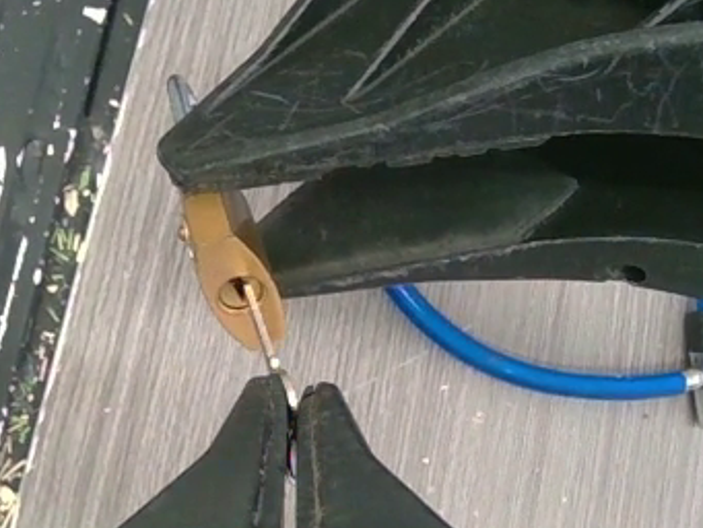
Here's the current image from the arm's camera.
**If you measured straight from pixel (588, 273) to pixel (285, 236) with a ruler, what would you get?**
6.2cm.

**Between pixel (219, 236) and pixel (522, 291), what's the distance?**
29.9cm.

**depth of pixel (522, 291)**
44.1cm.

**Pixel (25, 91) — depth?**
35.9cm.

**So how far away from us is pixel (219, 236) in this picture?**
16.2cm.

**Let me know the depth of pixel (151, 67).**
38.1cm.

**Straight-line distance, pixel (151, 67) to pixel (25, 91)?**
5.4cm.

